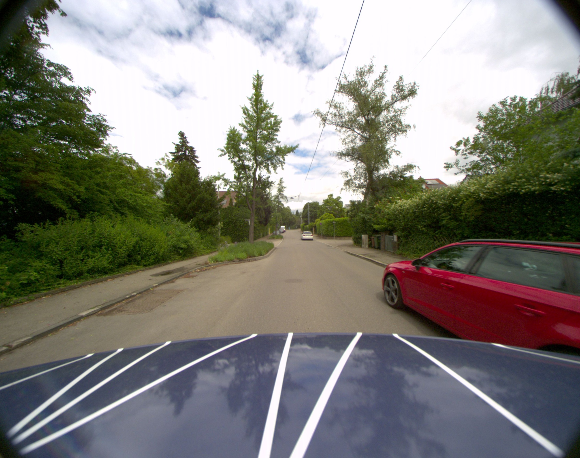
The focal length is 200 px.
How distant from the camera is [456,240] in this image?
26.0 feet

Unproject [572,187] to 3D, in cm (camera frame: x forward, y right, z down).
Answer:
(423, 585, -91)

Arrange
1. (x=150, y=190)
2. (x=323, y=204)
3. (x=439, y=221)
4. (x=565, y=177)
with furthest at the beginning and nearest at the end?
(x=323, y=204) > (x=150, y=190) > (x=439, y=221) > (x=565, y=177)

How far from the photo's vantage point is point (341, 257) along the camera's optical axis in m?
11.6

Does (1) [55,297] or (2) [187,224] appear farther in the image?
(2) [187,224]

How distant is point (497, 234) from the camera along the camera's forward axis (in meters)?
6.61

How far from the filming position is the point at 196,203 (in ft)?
47.8

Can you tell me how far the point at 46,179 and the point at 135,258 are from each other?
351cm

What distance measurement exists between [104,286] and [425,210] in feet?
41.0

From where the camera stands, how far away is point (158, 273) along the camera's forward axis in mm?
8171

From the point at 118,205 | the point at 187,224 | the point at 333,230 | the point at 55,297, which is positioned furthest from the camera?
the point at 333,230

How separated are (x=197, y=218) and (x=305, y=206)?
6365 centimetres

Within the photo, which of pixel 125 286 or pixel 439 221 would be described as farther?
pixel 439 221

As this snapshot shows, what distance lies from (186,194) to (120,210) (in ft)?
15.7

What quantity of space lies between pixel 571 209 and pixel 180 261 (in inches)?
545

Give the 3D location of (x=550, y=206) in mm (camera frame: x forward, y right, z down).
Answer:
(4859, 6182, -602)

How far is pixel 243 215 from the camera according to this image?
3250 cm

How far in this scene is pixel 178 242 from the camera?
10.9 m

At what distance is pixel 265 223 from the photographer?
43788 mm

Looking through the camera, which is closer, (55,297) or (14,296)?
(14,296)

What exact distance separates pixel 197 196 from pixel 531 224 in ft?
54.5

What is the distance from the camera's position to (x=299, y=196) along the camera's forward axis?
27549 millimetres

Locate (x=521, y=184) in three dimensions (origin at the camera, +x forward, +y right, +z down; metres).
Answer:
(5.16, 5.83, -1.17)
